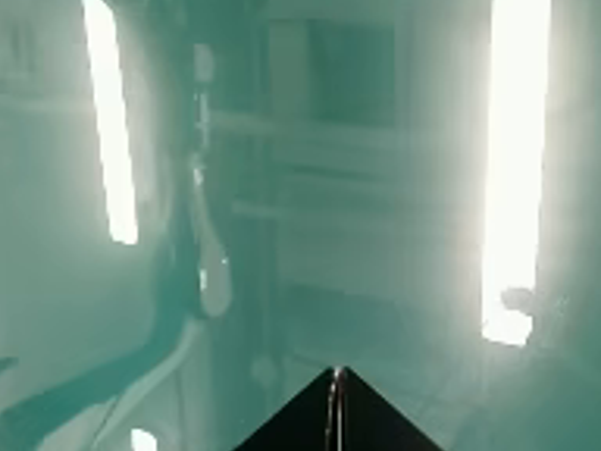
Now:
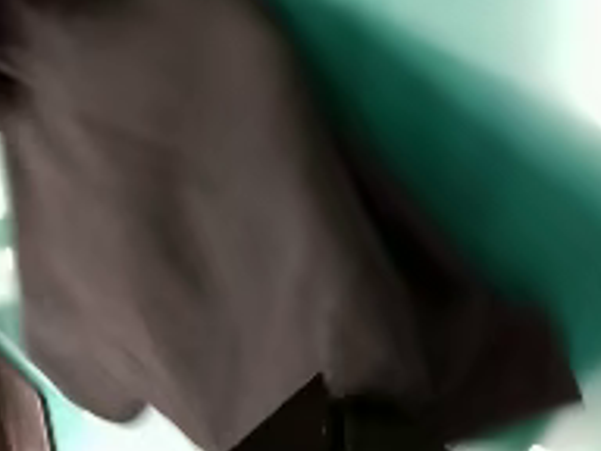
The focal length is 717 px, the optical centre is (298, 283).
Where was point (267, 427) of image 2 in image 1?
on the gripper
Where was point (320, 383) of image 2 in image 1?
on the gripper
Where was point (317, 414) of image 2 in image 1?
on the gripper
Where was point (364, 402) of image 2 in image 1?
on the gripper
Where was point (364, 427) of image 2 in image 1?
on the gripper
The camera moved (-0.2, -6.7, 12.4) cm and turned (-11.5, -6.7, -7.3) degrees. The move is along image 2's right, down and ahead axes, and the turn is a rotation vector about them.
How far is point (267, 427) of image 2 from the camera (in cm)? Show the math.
Match in image 1: it moves with the camera, so can't triangulate
Depth: about 13.3 cm
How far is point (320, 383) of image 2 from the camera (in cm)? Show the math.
Match in image 1: it moves with the camera, so can't triangulate
Depth: about 15.6 cm
